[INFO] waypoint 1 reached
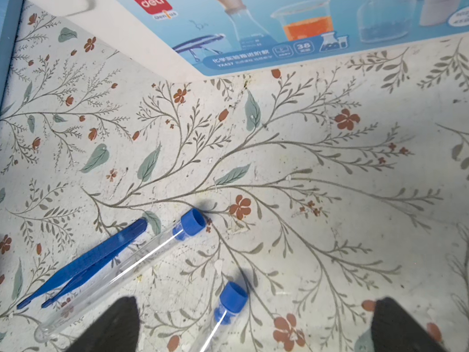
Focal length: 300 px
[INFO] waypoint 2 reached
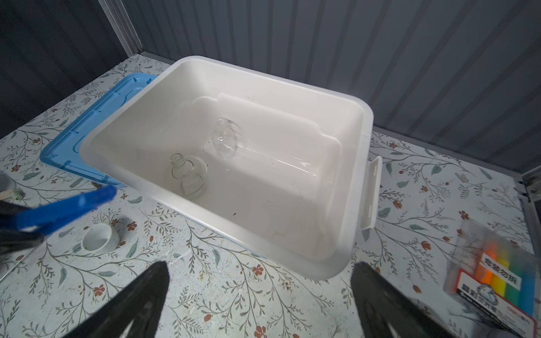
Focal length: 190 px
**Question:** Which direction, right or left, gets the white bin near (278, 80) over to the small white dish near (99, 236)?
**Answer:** left

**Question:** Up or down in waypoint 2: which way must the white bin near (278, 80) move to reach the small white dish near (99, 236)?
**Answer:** down

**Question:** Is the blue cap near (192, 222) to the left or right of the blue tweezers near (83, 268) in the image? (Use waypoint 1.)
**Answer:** right

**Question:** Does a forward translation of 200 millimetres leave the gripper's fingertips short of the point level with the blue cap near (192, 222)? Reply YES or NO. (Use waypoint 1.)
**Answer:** NO

